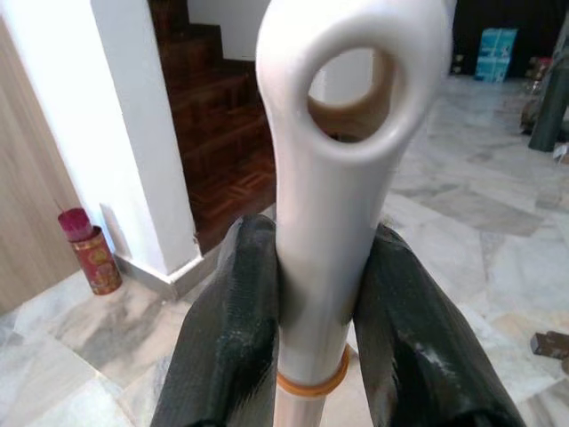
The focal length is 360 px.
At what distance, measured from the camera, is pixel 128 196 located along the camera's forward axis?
1.03 m

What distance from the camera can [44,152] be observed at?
3.704 ft

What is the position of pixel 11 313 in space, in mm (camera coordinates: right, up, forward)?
(-907, -330, 1182)

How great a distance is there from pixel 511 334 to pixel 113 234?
4.170 feet

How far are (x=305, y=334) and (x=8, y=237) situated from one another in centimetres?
135.1

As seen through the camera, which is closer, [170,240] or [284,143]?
[284,143]

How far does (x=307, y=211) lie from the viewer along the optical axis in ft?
0.21

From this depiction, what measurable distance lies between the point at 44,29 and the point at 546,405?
148.9 centimetres

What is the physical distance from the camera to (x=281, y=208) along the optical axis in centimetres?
7.1

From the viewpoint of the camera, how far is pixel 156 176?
100.4 centimetres

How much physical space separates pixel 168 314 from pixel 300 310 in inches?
45.91

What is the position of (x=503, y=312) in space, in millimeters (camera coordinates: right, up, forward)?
(645, -301, 1089)

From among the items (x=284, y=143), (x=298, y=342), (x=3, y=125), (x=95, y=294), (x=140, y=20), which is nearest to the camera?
(x=284, y=143)

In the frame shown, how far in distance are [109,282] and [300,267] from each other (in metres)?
1.32

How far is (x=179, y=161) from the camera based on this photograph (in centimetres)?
104.9

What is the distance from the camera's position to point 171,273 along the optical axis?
1158mm

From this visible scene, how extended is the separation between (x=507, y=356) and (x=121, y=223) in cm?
118.1

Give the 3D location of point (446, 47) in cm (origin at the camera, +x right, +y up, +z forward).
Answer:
(2.9, 3.1, 6.8)

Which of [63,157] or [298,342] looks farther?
[63,157]

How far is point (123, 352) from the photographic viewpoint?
1029mm

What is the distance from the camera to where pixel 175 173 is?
1052mm

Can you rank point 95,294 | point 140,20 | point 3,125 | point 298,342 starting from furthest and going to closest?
point 95,294, point 3,125, point 140,20, point 298,342

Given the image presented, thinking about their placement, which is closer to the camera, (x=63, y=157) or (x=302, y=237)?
(x=302, y=237)
